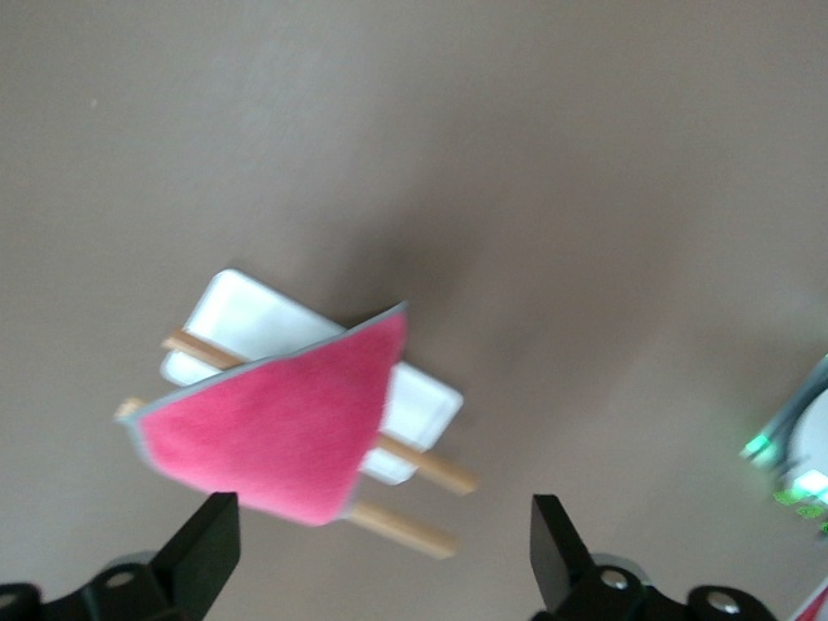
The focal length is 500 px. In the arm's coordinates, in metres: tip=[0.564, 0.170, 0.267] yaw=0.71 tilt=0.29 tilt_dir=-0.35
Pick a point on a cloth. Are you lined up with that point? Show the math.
Cloth: pixel (272, 434)
Spot straight below the gripper: (355, 281)
Offset right in the image ≈ -0.060 m
Offset up in the image ≈ -0.058 m
Image right, in the arm's axes = (cos(yaw), sin(yaw)) = (cos(0.71), sin(0.71)) = (0.758, 0.652)
Image up, in the arm's axes = (-sin(yaw), cos(yaw)) = (-0.652, 0.758)
Move = offset right × image right + offset up × image up = -0.060 × (0.758, 0.652) + (-0.058) × (-0.652, 0.758) = (-0.008, -0.083) m
Goal = tip + move = (0.564, 0.170) + (-0.008, -0.083) = (0.556, 0.087) m
Distance to move = √((-0.008)² + (-0.083)²) = 0.083 m
Lined up (within 0.02 m)? 0.083 ≥ 0.02, so no
